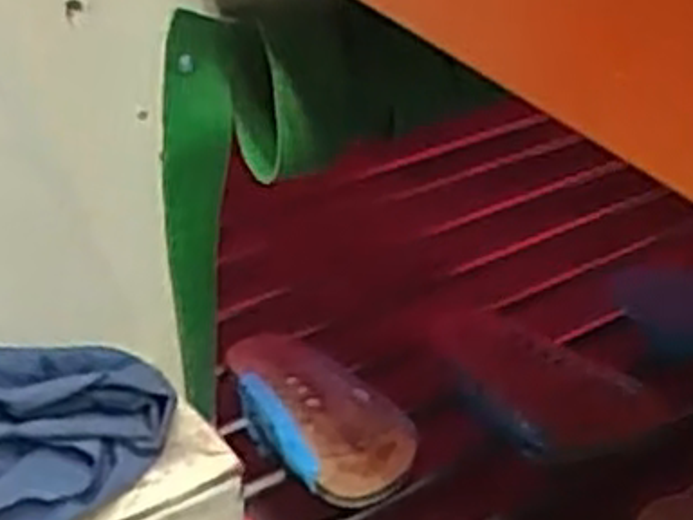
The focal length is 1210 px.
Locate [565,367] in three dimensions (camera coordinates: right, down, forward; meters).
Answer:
(0.168, 0.083, 0.915)

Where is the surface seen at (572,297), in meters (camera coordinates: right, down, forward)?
(0.193, 0.032, 1.016)

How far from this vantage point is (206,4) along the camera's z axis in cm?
65.4

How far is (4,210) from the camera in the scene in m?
0.682

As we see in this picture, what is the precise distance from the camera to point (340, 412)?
86.3cm

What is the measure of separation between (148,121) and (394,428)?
0.285m

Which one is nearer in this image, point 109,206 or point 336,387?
point 109,206

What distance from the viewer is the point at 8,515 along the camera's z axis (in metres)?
0.619

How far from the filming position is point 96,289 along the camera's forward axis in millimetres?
727

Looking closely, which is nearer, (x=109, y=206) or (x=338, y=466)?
(x=109, y=206)

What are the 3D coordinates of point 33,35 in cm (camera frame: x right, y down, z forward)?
(-15.2, -11.1, 63.4)

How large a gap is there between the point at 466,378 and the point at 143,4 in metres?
0.438

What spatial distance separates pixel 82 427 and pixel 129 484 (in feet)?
0.141

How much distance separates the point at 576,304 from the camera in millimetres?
1019

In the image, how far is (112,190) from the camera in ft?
2.316

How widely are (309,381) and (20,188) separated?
0.288 m

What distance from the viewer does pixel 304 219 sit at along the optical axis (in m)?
1.143

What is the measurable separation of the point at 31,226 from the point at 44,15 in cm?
12.5

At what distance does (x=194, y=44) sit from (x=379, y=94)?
10.1 cm

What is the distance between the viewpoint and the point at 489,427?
0.890 metres
